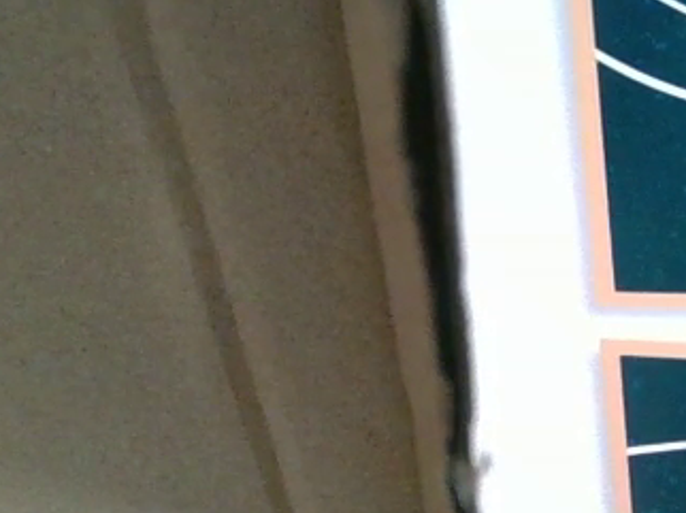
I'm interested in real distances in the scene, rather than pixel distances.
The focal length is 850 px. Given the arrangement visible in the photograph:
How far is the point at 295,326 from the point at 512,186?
5.38 inches

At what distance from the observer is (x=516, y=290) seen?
0.472m

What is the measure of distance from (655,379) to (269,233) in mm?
232

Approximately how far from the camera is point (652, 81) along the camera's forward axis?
385 millimetres

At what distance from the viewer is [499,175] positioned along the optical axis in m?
0.441

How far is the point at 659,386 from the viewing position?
1.526 ft

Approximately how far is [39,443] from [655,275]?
1.035 feet

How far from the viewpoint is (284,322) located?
1.464 feet

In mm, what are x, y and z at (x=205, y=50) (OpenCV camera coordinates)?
(-62, -95, 400)

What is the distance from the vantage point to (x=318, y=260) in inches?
17.81

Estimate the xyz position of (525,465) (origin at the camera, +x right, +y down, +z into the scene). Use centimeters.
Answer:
(11.9, 13.6, 53.5)

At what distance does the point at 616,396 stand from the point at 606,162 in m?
0.150

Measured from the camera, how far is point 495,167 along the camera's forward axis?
0.440 m

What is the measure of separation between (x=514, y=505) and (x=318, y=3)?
0.346 meters

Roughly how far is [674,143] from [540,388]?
176 mm

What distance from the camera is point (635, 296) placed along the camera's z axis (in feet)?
1.454

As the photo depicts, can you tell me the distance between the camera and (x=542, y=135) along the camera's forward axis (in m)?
0.420

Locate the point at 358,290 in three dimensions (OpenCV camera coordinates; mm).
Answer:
(10, 19, 466)

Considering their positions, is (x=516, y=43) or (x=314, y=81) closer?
(x=516, y=43)
